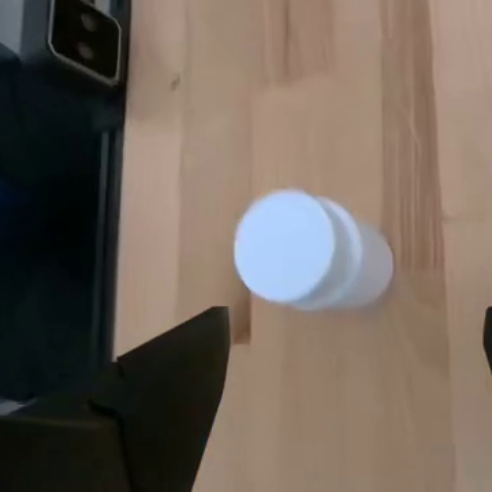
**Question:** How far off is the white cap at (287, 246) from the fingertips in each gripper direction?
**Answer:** left: 0.7 inches; up: 0.3 inches; forward: 1.3 inches

